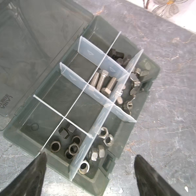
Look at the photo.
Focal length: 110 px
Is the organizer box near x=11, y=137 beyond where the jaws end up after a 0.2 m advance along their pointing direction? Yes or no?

no

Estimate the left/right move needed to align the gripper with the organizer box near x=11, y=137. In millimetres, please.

left 130 mm

